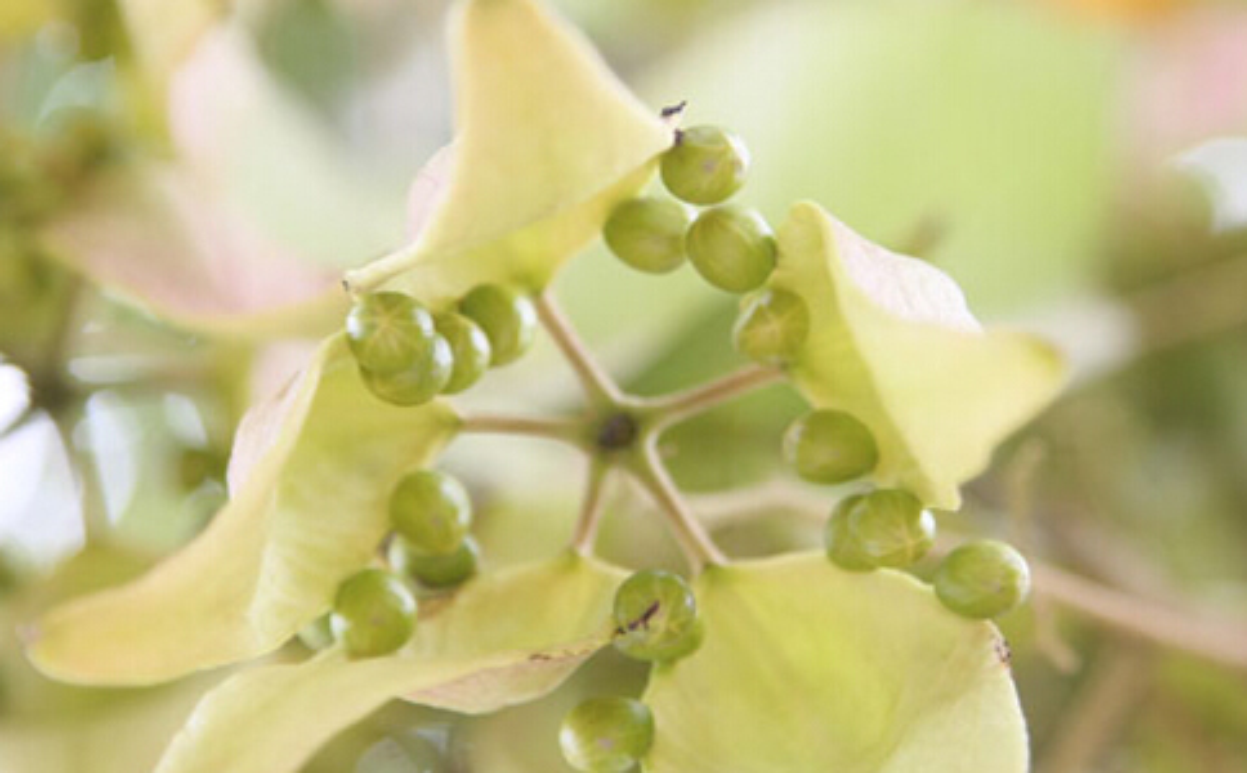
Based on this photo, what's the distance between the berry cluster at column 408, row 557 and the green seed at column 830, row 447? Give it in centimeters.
roughly 2.8 centimeters
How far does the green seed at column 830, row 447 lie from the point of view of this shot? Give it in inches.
roughly 6.6 inches
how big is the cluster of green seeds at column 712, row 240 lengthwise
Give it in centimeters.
roughly 1.5 centimeters
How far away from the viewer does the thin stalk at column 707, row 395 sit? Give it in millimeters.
roughly 174 millimeters
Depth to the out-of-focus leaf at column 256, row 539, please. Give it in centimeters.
roughly 16.2 centimeters
